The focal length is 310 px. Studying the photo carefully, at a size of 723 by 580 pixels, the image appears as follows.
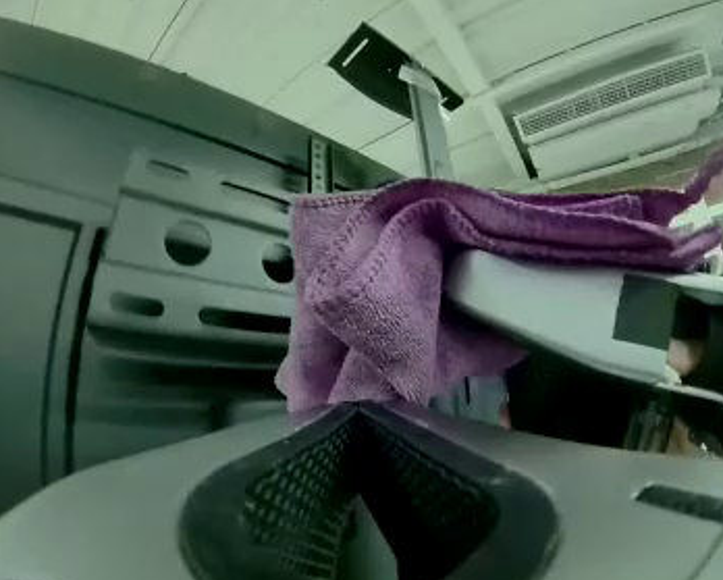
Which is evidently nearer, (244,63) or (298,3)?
(298,3)

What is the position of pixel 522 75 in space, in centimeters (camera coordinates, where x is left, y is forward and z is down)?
(-93.3, 143.7, -119.0)

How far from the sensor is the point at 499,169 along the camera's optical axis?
2.393 meters

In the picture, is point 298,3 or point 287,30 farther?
point 287,30

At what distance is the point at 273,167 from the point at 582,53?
198.9 cm

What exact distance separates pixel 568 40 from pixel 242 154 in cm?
198.5

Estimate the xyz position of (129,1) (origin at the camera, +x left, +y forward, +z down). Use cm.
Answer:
(109.5, 89.4, -133.6)

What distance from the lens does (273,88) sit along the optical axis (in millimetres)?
1579

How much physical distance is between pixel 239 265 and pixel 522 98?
2.249 m

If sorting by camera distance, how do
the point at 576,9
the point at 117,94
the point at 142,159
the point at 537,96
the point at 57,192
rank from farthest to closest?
the point at 537,96
the point at 576,9
the point at 117,94
the point at 57,192
the point at 142,159

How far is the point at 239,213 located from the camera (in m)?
0.207

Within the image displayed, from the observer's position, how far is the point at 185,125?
0.286 m

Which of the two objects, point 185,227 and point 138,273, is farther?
point 185,227

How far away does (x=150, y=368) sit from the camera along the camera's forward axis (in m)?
0.214

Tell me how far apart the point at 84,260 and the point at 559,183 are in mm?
2709

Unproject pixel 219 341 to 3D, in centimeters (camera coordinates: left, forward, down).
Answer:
(8.7, 18.3, 3.3)

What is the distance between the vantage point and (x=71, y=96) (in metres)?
0.205

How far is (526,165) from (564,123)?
0.583 metres

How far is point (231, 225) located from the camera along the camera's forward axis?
7.94 inches

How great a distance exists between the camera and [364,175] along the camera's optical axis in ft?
1.565

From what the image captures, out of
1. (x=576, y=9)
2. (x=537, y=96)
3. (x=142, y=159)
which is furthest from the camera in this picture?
(x=537, y=96)

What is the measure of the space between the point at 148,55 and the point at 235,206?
1.888 metres

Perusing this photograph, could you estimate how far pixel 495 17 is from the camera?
117.2 centimetres
